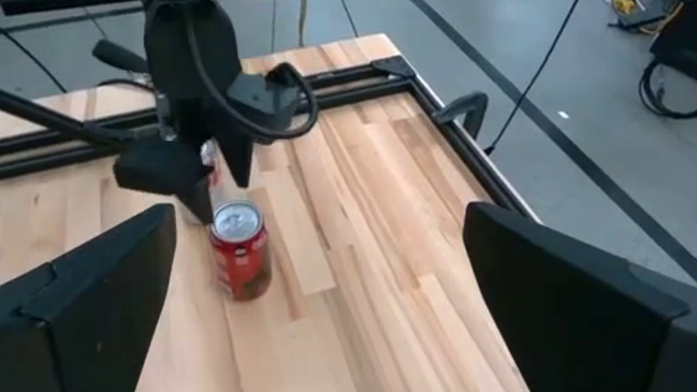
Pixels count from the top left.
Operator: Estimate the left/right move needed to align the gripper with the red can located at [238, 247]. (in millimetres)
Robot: 54 left
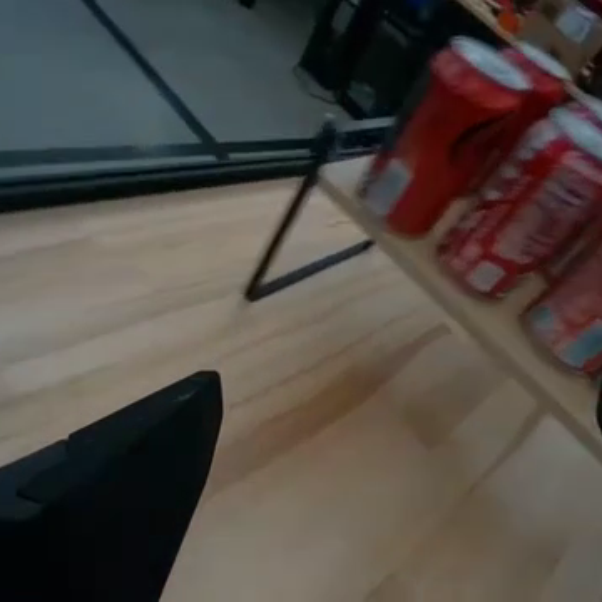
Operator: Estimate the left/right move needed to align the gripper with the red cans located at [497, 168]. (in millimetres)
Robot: 73 right
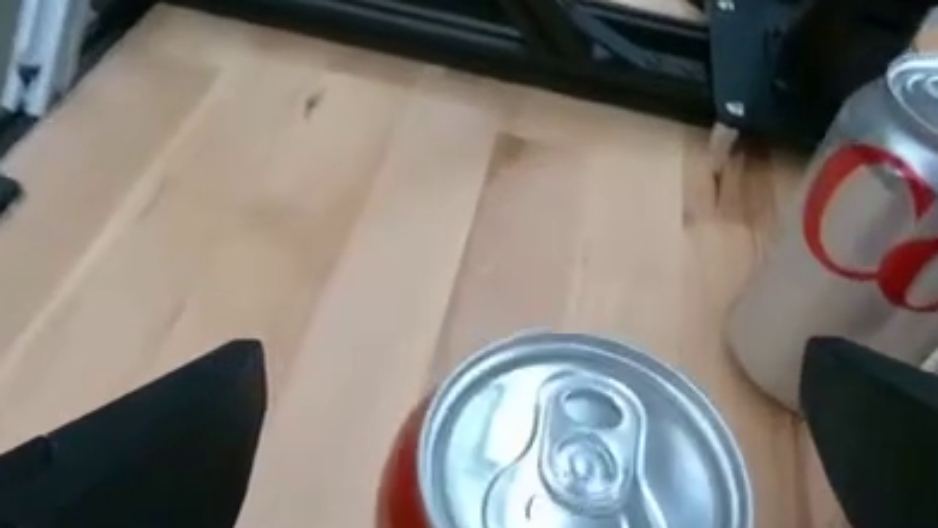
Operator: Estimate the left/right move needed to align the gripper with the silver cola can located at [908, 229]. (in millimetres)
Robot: 113 right
